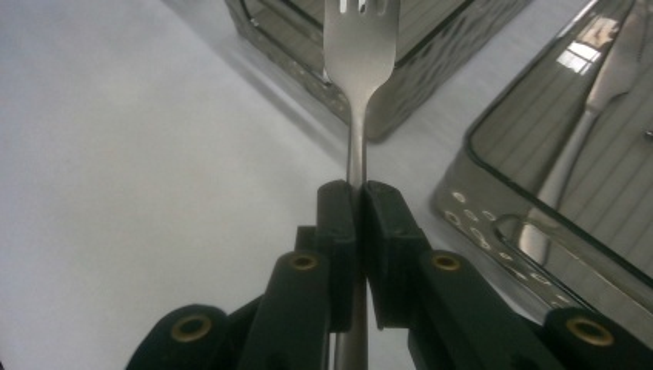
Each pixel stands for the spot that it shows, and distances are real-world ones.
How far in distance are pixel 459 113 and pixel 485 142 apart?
2.7cm

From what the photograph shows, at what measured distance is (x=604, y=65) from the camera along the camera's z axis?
0.229 meters

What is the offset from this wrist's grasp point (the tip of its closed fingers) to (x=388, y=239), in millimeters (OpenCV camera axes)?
(5, 5, -40)

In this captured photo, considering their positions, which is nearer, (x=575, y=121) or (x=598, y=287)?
(x=598, y=287)

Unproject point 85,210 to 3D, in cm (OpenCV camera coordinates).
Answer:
(-15.7, 1.6, 21.6)

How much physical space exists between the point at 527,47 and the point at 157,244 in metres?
0.285

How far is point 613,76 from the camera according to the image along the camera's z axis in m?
0.225

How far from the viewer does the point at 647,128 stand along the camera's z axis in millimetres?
212

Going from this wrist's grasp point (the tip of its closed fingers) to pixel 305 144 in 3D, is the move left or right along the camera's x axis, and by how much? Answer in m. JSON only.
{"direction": "left", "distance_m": 0.022}

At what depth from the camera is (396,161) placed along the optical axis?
0.707ft

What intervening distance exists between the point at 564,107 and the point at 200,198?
24.5 cm

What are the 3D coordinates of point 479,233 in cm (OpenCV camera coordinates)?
(8.1, 2.6, 17.7)

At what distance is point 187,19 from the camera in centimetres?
27.0

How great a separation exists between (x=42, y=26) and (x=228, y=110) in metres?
0.188

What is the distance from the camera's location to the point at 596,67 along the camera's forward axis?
0.229 m

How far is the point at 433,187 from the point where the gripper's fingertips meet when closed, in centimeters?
11.2

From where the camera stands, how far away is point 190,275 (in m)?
0.198

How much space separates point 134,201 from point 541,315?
25.0 cm

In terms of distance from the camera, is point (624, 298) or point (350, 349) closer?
point (350, 349)

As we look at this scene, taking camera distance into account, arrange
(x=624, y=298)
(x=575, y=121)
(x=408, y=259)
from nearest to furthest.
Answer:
(x=408, y=259) → (x=624, y=298) → (x=575, y=121)

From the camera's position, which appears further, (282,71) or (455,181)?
(282,71)

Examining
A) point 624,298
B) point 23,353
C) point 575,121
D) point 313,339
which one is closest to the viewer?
point 313,339

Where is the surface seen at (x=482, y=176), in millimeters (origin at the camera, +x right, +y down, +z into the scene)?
(64, -4, 136)

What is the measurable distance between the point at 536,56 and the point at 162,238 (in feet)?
0.928

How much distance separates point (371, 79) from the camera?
100mm

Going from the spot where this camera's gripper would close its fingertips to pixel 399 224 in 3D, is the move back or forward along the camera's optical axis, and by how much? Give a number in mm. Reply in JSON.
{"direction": "back", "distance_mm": 36}

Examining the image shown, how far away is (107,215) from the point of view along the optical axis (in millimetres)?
214
